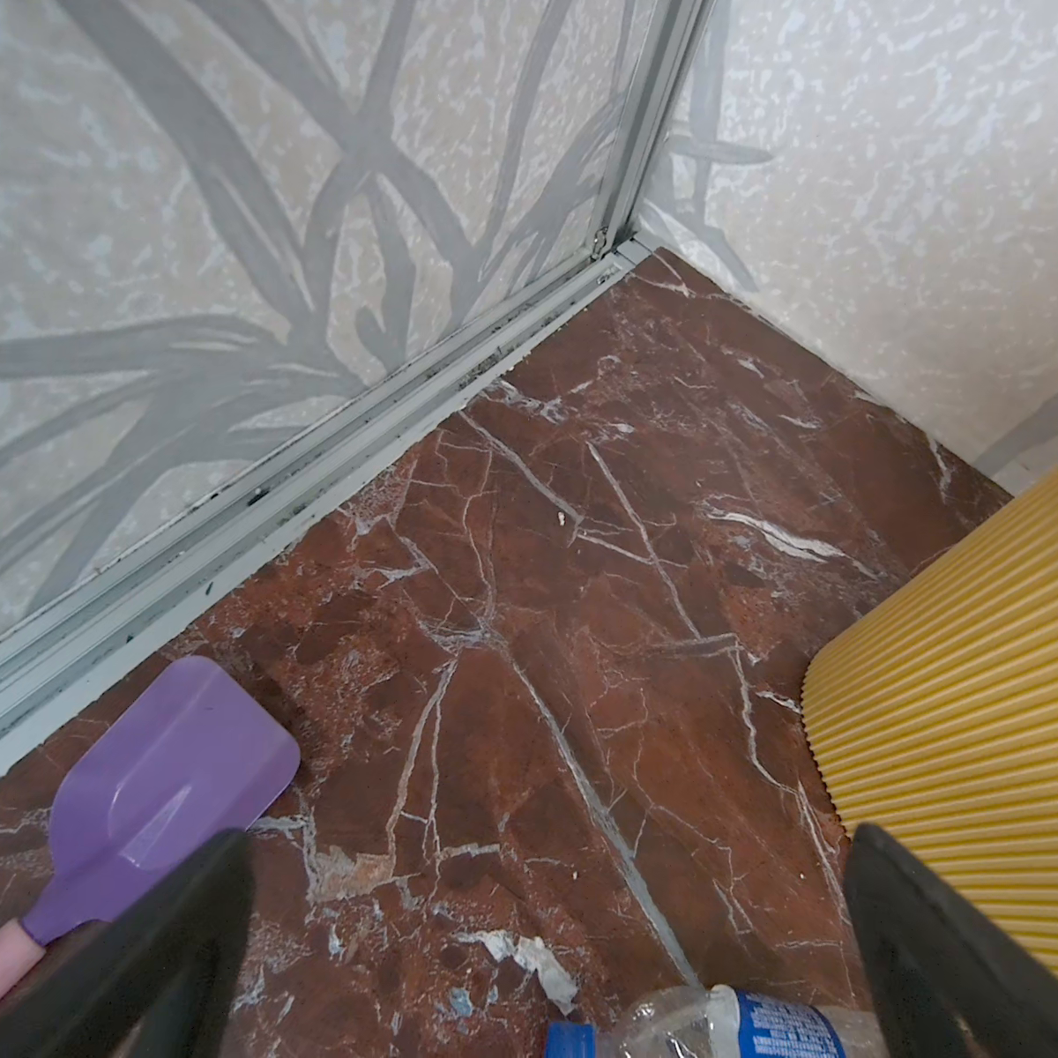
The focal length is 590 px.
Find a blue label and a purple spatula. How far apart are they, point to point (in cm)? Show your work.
Blue label: at (775, 1019), depth: about 23.3 cm
Purple spatula: at (188, 769), depth: about 24.6 cm
Gap across the image: about 25.4 cm
Depth gap = 24.6 - 23.3 = 1.3 cm
Distance = sqrt(gap across the image^2 + depth gap^2) = sqrt(25.4^2 + 1.3^2) = 25.4 cm
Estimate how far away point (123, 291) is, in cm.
25.7
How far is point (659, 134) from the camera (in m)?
0.503
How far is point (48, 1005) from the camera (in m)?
0.062
